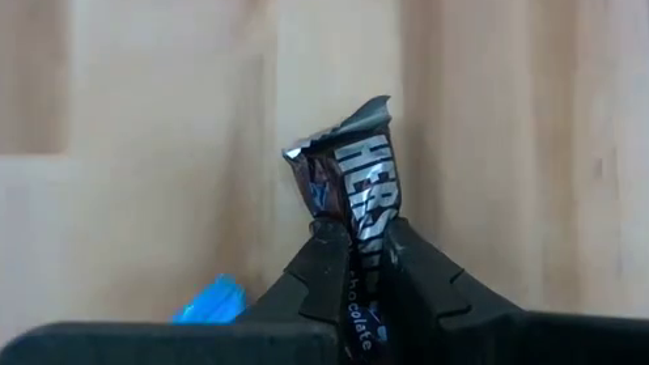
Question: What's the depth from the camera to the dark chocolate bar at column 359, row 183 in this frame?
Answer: 10.2 centimeters.

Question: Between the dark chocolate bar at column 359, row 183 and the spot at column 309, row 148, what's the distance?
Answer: 1.5 centimeters.

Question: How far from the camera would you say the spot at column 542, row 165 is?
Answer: 13.3 centimeters.

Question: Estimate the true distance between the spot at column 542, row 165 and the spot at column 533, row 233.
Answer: 2.2 centimeters.

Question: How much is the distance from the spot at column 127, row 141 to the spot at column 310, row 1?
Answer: 6.3 centimeters.

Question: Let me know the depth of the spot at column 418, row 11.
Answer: 12.7 centimeters.

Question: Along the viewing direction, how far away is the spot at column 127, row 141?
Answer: 10.7 centimeters.

